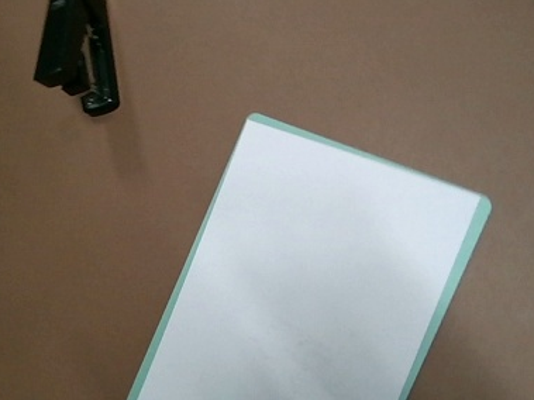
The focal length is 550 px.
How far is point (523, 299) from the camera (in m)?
0.412
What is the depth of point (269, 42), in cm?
50.4
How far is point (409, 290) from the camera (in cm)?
43.8
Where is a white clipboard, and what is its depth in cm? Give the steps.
Position in the image: (330, 254)
Edges: (182, 272), (415, 375)
Apparent span = √((415 − 182)² + (375 − 272)²) = 255 px
True span ≈ 21.9 cm
Distance = focal length × true span ÷ apparent span = 550 × 21.9 ÷ 255 = 47.2 cm
